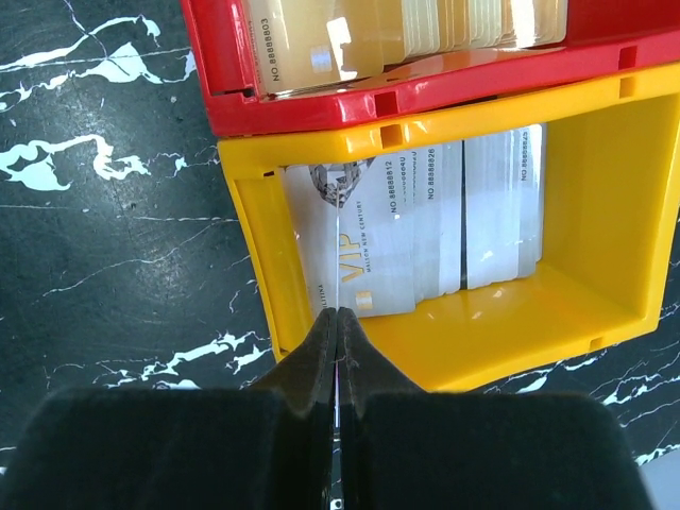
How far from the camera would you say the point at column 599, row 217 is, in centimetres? 19.2
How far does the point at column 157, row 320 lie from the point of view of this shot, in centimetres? 22.0
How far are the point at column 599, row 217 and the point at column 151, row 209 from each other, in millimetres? 211
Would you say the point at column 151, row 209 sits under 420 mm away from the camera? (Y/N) Y.
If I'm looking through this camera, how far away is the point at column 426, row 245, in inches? 8.5
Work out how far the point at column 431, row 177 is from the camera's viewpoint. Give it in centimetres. 20.1
